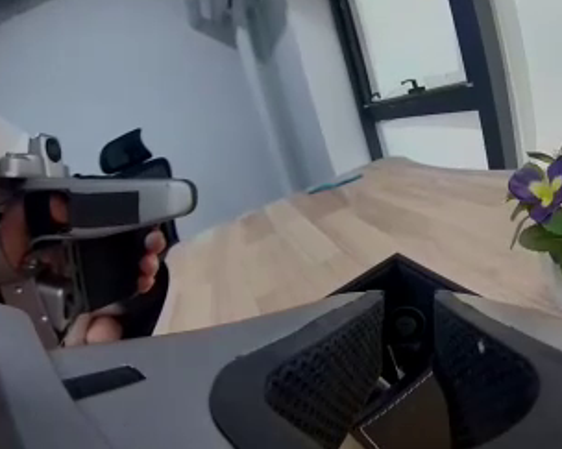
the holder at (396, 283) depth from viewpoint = 0.18 m
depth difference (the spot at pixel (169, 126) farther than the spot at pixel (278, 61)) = 0.46 m
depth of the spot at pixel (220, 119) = 2.35 m
